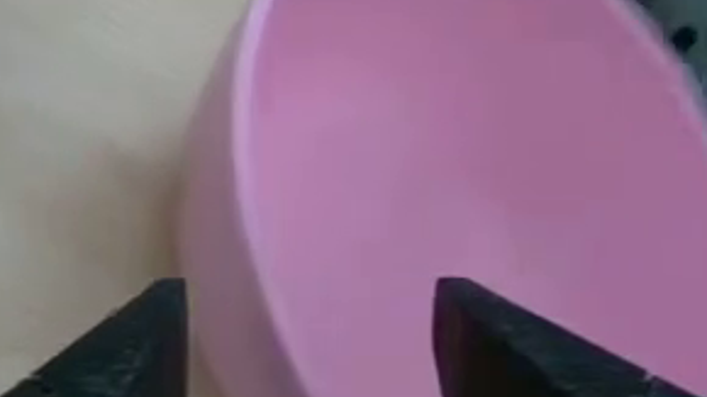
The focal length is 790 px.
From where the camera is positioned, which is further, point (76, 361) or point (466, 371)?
point (466, 371)

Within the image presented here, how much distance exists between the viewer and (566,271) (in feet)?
0.748

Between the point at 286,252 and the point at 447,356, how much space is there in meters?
0.101

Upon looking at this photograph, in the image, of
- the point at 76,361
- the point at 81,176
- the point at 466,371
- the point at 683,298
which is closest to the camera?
the point at 76,361

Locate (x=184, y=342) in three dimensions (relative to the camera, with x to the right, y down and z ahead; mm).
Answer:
(-20, 17, 92)

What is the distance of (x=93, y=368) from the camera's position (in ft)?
0.245

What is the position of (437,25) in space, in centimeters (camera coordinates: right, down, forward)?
(2.1, -4.5, 21.0)

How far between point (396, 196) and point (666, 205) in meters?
0.070

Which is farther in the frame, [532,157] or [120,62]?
[532,157]

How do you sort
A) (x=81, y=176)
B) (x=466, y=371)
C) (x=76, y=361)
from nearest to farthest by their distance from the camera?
1. (x=76, y=361)
2. (x=466, y=371)
3. (x=81, y=176)

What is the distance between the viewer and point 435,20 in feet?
0.684

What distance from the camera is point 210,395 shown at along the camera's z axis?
18.6 centimetres

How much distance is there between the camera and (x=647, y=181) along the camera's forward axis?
0.222 meters

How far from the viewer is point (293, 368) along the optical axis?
0.124 metres

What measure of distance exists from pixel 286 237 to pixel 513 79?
7.6 centimetres

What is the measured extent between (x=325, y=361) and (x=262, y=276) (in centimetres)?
8.1

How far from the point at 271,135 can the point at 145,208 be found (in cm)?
3.7

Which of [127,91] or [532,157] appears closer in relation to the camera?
[127,91]

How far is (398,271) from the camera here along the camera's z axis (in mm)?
222

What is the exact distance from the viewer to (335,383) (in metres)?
0.200

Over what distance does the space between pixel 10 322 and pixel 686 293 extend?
166 mm

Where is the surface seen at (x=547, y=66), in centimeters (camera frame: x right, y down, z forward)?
(5.1, -3.5, 21.9)

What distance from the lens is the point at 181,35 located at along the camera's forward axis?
0.202 metres
